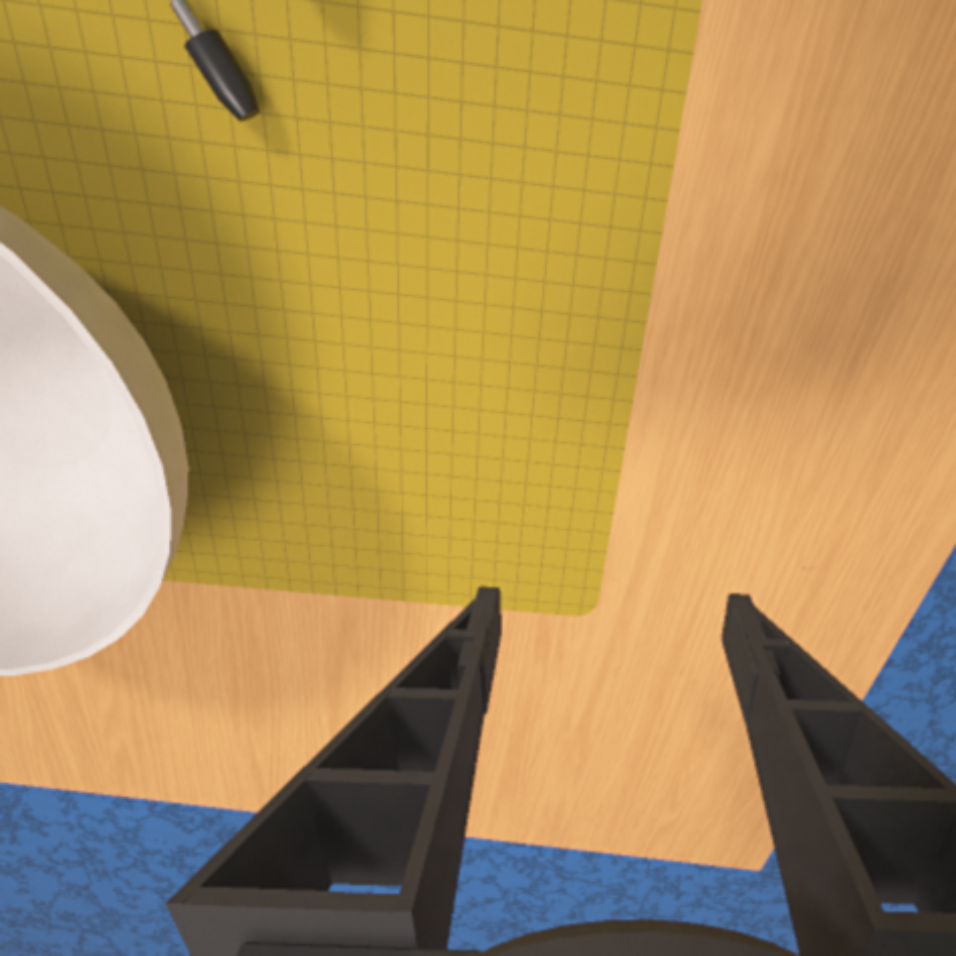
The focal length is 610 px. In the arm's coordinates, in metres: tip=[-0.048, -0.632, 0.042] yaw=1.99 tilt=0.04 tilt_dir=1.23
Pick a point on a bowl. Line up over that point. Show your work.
Bowl: at (35, 450)
Where the gripper would land: (597, 451)
Offset right in the picture: about -0.234 m
Offset up in the picture: about -0.001 m
Picture right, in the arm's axes = (cos(yaw), sin(yaw)) = (cos(1.99), sin(1.99)) = (-0.407, 0.913)
Picture up, in the arm's axes = (-sin(yaw), cos(yaw)) = (-0.913, -0.407)
Move = offset right * picture right + offset up * picture up = -0.234 * (-0.407, 0.913) + (-0.001) * (-0.913, -0.407) = (0.096, -0.213) m
Goal = tip + move = (-0.048, -0.632) + (0.096, -0.213) = (0.048, -0.845) m
Length of the move = sqrt(0.096^2 + (-0.213)^2) = 0.234 m
Lined up already (within 0.02 m)? 0.234 >= 0.02, so no
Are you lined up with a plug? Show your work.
Plug: at (216, 63)
Where the gripper would land: (597, 451)
Offset right in the picture: about -0.121 m
Offset up in the picture: about 0.135 m
Picture right, in the arm's axes = (cos(yaw), sin(yaw)) = (cos(1.99), sin(1.99)) = (-0.407, 0.913)
Picture up, in the arm's axes = (-sin(yaw), cos(yaw)) = (-0.913, -0.407)
Move = offset right * picture right + offset up * picture up = -0.121 * (-0.407, 0.913) + 0.135 * (-0.913, -0.407) = (-0.074, -0.165) m
Goal = tip + move = (-0.048, -0.632) + (-0.074, -0.165) = (-0.122, -0.797) m
Length of the move = sqrt((-0.074)^2 + (-0.165)^2) = 0.181 m
Lined up (within 0.02 m)? 0.181 >= 0.02, so no
